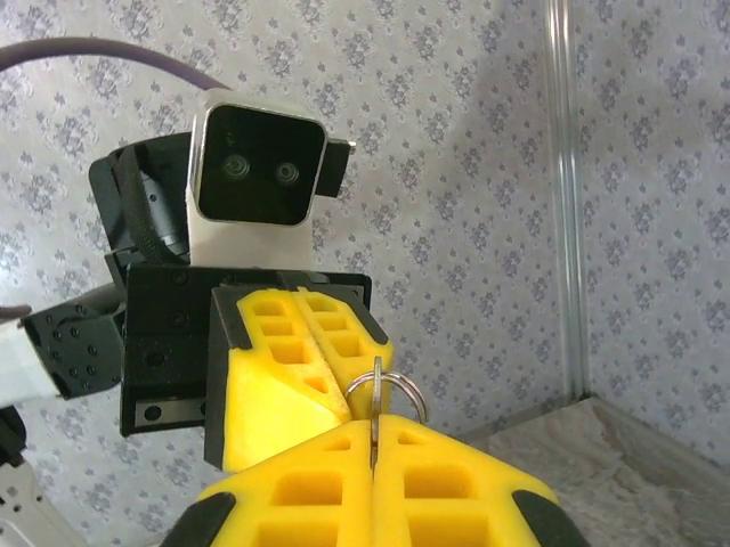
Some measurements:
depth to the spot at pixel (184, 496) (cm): 71.4
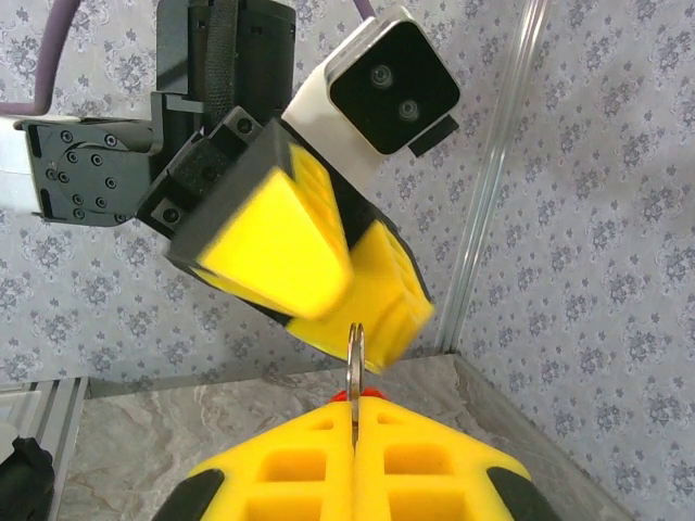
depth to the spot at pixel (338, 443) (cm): 7.2
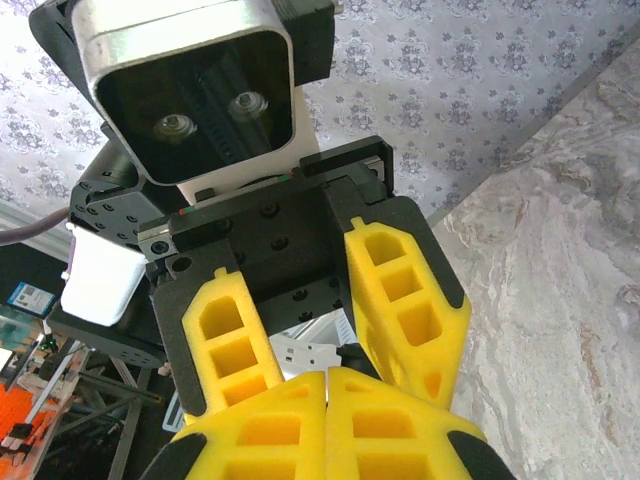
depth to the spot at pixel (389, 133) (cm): 66.7
